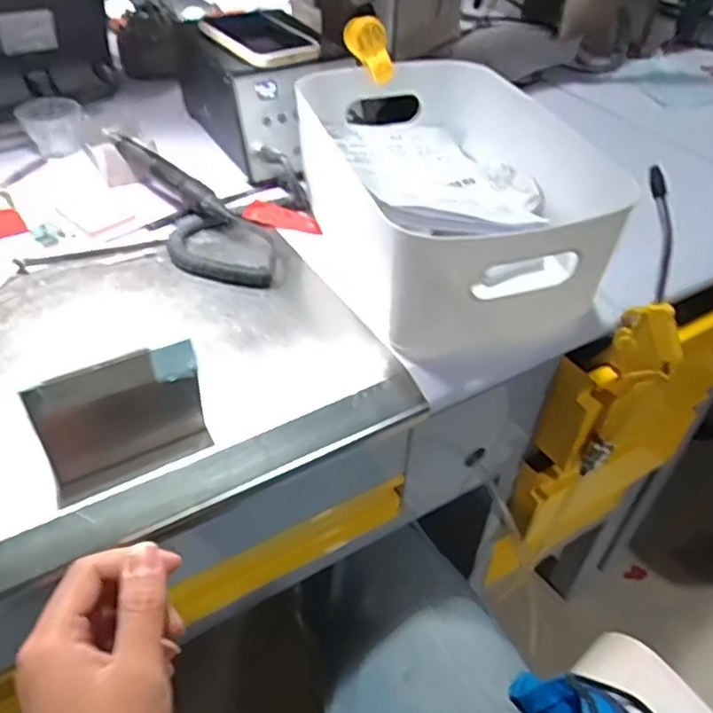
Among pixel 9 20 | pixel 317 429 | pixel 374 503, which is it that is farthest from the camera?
pixel 9 20

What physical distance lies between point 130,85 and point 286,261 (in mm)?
528

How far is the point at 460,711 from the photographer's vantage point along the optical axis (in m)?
0.522

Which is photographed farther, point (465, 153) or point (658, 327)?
point (465, 153)

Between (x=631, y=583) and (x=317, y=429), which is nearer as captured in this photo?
(x=317, y=429)

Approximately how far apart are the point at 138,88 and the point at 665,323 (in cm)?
77.3

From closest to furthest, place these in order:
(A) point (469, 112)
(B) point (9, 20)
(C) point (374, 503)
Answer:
(C) point (374, 503)
(A) point (469, 112)
(B) point (9, 20)

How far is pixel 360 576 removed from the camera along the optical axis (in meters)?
0.650

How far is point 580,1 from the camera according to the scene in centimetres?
114.0

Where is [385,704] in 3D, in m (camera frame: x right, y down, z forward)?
(0.024, 0.295, 0.546)

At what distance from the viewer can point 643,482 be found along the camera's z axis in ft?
3.495

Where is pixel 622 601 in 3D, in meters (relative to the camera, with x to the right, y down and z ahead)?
(0.522, 0.482, 1.268)

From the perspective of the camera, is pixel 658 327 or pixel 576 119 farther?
pixel 576 119

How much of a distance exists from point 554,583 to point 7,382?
3.620 ft

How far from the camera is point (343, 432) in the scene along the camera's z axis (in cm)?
45.3

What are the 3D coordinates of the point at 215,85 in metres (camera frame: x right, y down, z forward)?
(-0.147, -0.283, 0.673)

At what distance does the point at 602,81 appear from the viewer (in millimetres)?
1005

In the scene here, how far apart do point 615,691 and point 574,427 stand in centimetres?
22.8

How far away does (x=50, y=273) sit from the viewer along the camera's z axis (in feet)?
1.863

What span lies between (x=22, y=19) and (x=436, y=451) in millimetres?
686

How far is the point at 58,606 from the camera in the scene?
292mm

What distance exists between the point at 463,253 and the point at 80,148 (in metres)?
0.534

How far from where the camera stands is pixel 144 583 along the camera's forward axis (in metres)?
0.307
